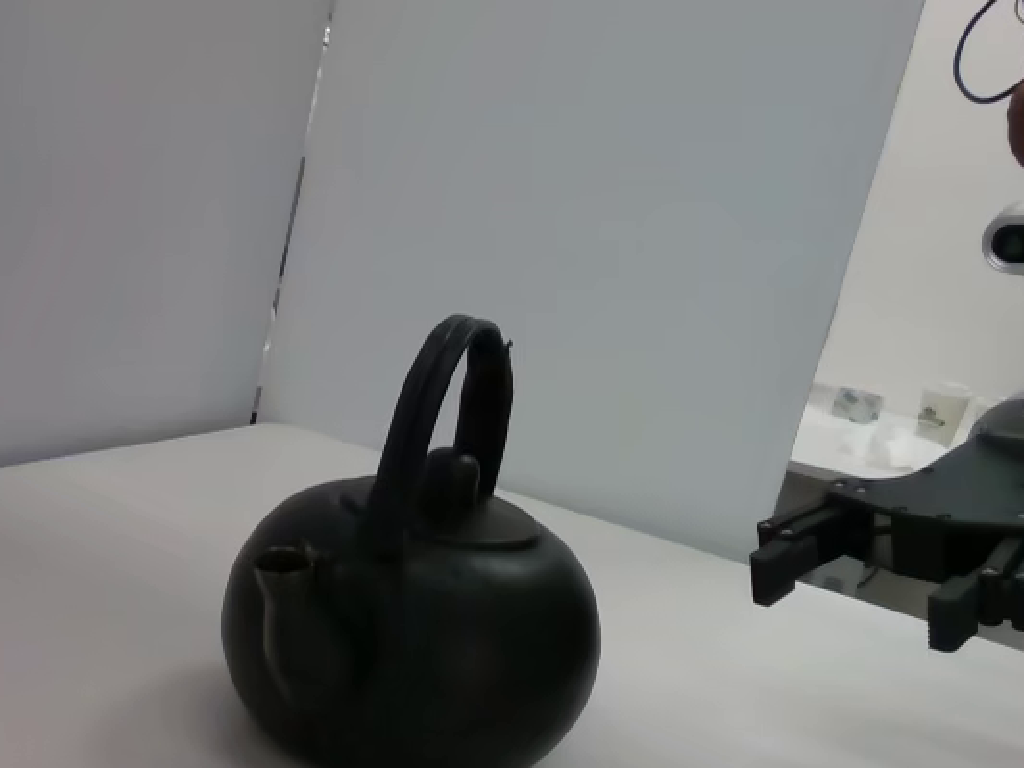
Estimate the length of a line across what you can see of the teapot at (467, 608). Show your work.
Actual span ≈ 11.9 cm
Opposite edges: (328, 483), (581, 710)
Apparent span = √((581 − 328)² + (710 − 483)²) = 340 px
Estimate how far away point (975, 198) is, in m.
2.222
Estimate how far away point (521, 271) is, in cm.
84.3
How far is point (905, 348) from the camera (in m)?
2.293
